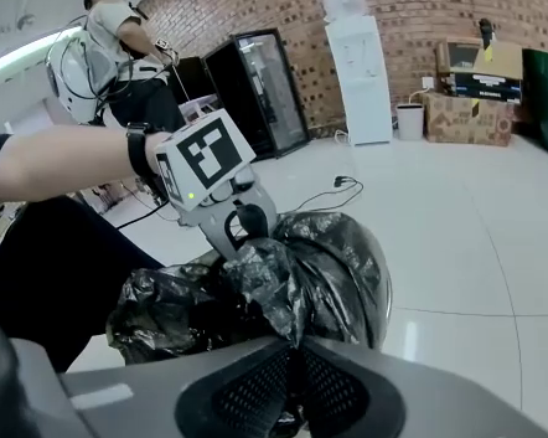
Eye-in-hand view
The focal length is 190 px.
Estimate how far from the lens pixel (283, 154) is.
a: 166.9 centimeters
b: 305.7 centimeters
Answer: a: 166.9 centimeters
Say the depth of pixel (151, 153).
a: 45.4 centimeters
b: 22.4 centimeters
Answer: b: 22.4 centimeters
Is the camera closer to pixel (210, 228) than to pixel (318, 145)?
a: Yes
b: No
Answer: a: Yes
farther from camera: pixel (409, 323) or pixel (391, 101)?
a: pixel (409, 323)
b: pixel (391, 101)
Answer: b: pixel (391, 101)
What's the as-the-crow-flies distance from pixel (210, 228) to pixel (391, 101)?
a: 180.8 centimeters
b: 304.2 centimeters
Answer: a: 180.8 centimeters
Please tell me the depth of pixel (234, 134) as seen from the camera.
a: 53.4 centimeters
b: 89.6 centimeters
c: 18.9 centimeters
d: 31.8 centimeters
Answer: c: 18.9 centimeters
